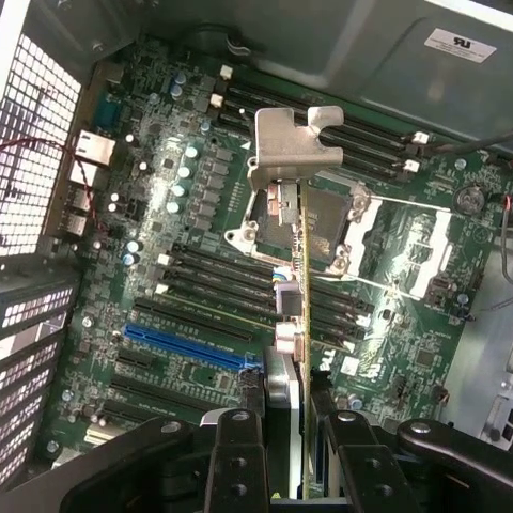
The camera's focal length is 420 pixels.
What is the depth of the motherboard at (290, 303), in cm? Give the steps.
Actual size ≈ 29.3 cm
Endpoints: (77, 241), (453, 352)
Size in the image = √((453 - 77)² + (352 - 241)²) = 392 px
Depth = focal length · actual size / size in the image = 420 · 29.3 / 392 = 31.4 cm
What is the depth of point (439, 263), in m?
0.26
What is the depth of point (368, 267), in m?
0.31
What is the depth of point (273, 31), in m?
0.25
